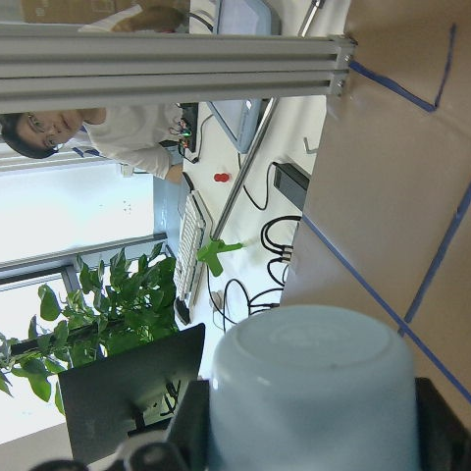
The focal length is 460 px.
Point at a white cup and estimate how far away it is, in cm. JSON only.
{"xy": [314, 388], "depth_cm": 10.6}
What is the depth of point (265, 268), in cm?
101.5
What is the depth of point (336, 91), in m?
0.556
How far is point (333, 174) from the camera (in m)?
0.624
